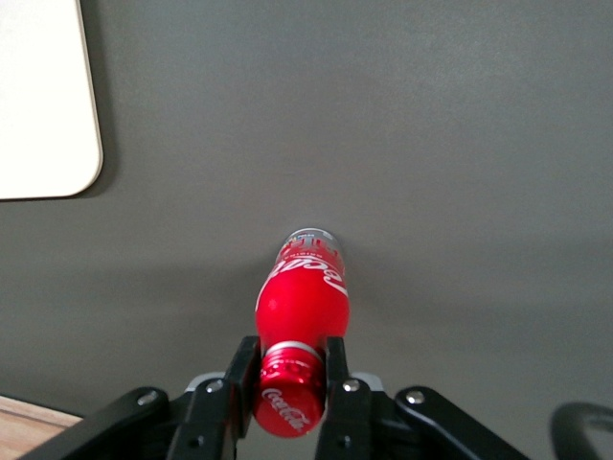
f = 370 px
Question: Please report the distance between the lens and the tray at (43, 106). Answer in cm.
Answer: 27.7 cm.

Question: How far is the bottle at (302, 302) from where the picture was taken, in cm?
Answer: 16.2 cm.

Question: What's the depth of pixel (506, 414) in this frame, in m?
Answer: 0.327 m.

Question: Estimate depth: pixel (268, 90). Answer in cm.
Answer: 27.8 cm.

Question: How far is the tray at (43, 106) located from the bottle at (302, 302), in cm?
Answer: 26.2 cm.

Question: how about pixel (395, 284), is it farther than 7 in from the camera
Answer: Yes.

